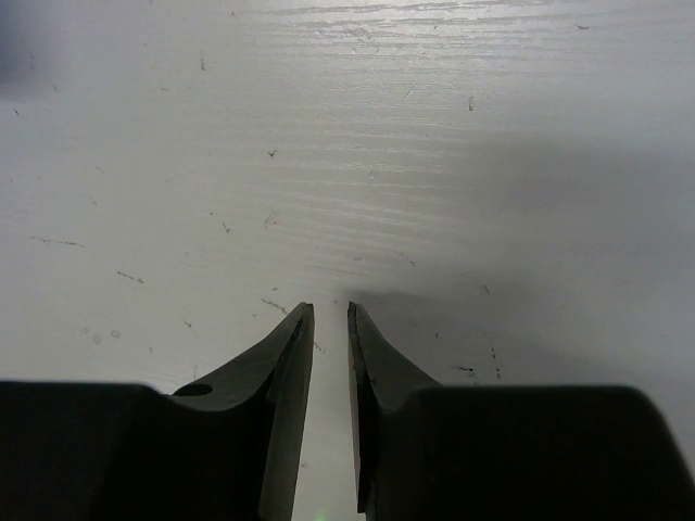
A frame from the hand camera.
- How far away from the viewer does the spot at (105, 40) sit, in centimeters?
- roughly 16.6 centimeters
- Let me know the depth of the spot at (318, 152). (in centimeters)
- roughly 15.8 centimeters
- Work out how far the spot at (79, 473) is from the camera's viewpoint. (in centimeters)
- roughly 3.0 centimeters
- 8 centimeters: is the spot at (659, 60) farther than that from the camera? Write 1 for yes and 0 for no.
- 1
